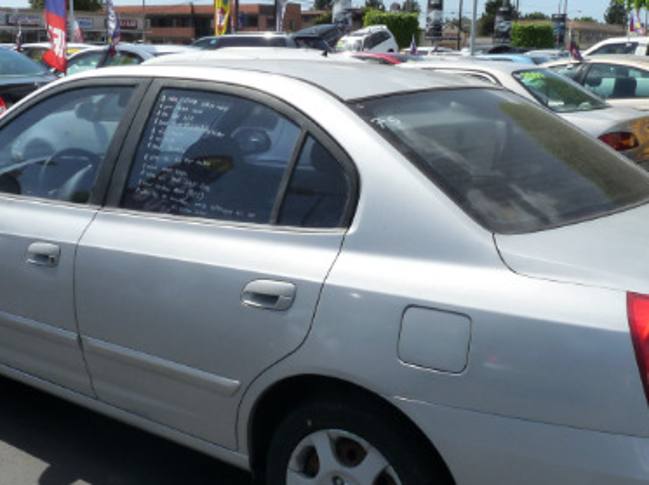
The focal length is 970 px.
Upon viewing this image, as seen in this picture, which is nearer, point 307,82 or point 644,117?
point 307,82

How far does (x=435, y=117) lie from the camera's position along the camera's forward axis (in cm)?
324

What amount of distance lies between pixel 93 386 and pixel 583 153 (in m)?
1.97

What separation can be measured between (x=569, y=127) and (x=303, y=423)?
5.36 ft

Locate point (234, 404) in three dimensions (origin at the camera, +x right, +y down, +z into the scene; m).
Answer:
(-0.29, 0.51, 3.04)

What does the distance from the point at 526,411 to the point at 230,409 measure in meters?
1.03

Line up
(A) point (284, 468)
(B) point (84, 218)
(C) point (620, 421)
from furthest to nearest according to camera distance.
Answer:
1. (B) point (84, 218)
2. (A) point (284, 468)
3. (C) point (620, 421)

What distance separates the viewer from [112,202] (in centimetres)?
348

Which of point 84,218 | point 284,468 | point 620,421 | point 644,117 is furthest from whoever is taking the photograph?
point 644,117

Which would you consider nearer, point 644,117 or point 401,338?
point 401,338

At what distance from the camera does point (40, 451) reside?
3.98m

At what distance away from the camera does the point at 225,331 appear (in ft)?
9.82

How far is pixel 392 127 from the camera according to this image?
9.93 ft

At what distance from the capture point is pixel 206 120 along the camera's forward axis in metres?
3.33

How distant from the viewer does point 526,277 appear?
8.29 feet

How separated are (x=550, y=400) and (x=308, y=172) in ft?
3.50

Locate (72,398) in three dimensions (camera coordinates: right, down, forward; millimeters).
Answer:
(-963, 597, 3667)

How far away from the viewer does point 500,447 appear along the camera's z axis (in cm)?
247

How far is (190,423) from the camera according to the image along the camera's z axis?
323cm

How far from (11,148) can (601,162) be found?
2.34m

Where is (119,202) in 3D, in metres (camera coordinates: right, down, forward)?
(-0.73, -0.14, 3.46)

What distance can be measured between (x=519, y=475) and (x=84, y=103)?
2.26m

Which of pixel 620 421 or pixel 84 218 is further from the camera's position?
pixel 84 218
